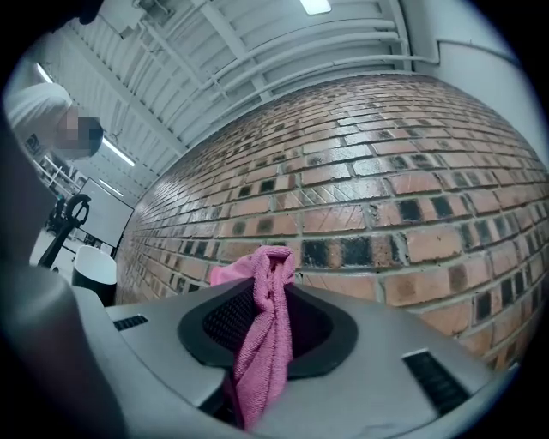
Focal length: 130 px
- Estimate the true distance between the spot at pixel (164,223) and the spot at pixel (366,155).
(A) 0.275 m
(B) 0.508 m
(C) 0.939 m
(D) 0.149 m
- (C) 0.939 m
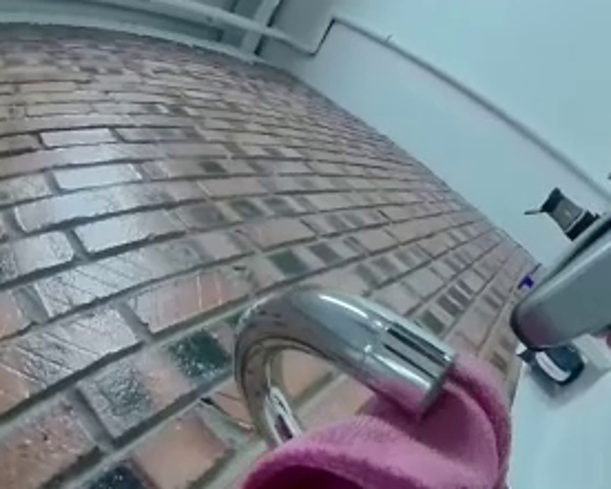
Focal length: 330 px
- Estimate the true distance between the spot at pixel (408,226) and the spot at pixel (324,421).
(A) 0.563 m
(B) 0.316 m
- (A) 0.563 m
